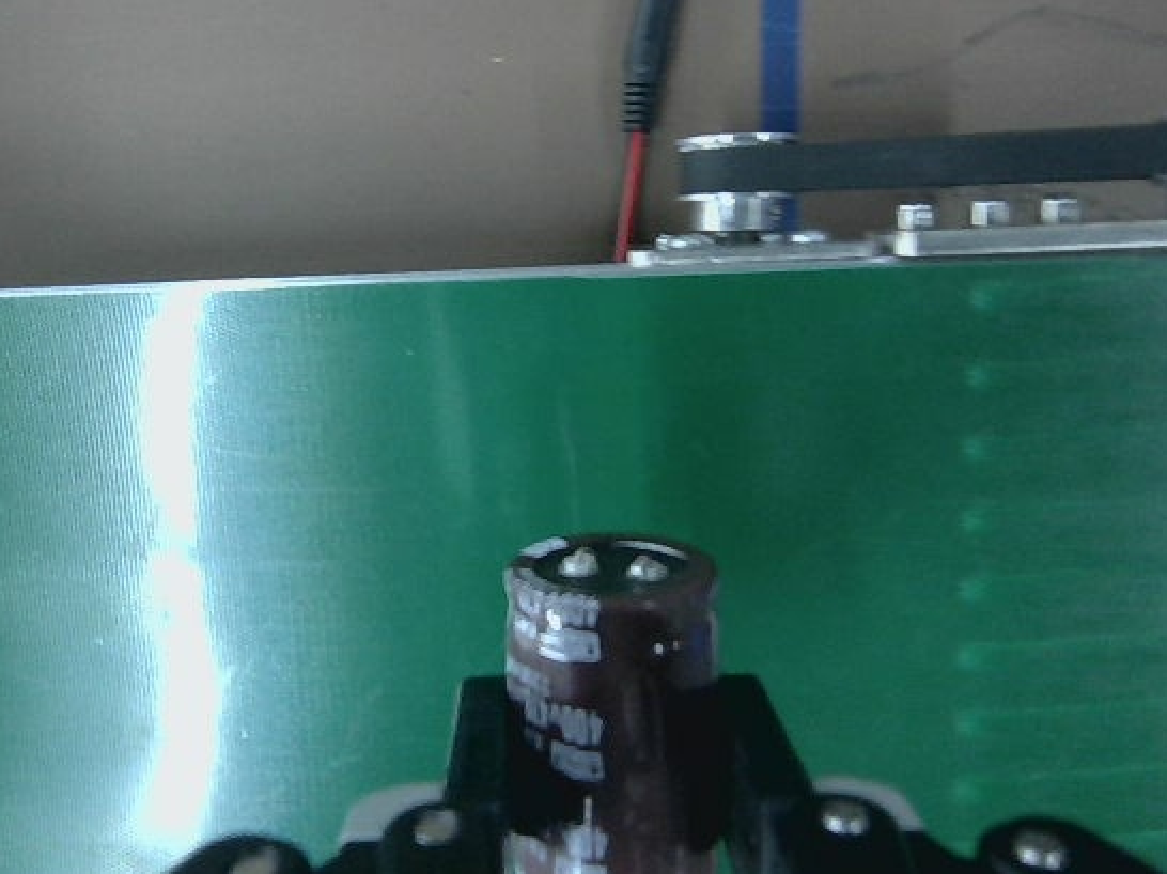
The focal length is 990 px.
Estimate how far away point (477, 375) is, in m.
0.21
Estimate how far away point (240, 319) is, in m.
0.21
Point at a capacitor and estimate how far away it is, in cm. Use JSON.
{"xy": [618, 757], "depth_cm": 12.5}
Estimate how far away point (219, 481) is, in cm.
21.7
